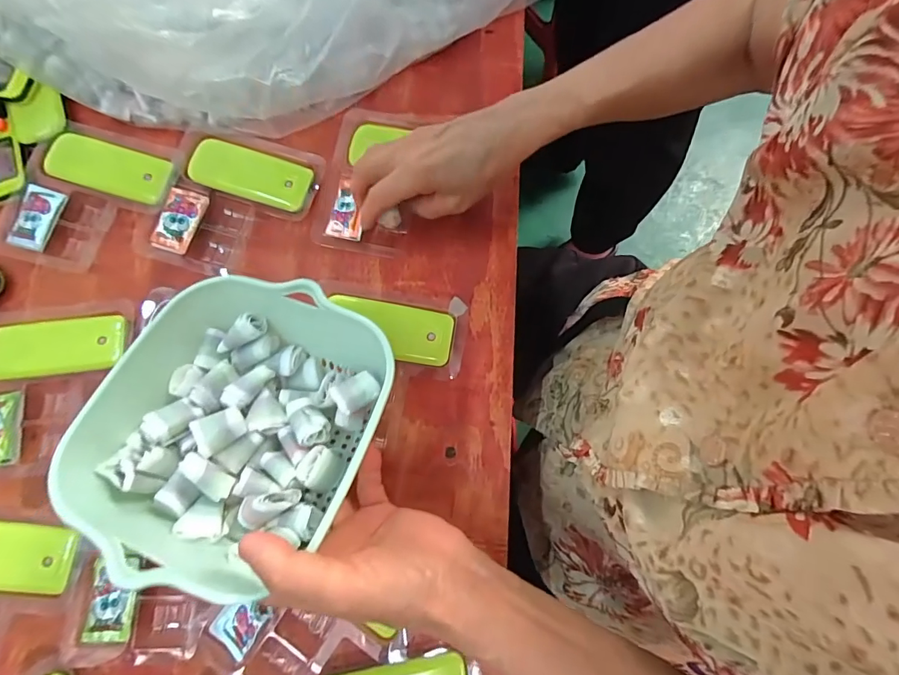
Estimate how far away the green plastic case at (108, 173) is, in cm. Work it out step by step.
Edge pixels: (48, 150), (168, 186)
Actual size: about 11.0 cm
Size in the image = sqrt((168 - 48)^2 + (186 - 150)^2) = 125 px
Focal length: about 450 px
Depth = focal length * actual size / size in the image = 450 * 11.0 / 125 = 39.6 cm
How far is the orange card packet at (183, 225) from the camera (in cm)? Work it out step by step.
Edge pixels: (193, 189), (166, 251)
Actual size: about 5.7 cm
Size in the image = sqrt((193 - 166)^2 + (251 - 189)^2) = 68 px
Depth = focal length * actual size / size in the image = 450 * 5.7 / 68 = 37.7 cm
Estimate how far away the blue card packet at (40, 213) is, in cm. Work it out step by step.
Edge pixels: (49, 189), (24, 249)
Actual size: about 5.5 cm
Size in the image = sqrt((49 - 24)^2 + (249 - 189)^2) = 65 px
Depth = focal length * actual size / size in the image = 450 * 5.5 / 65 = 38.1 cm
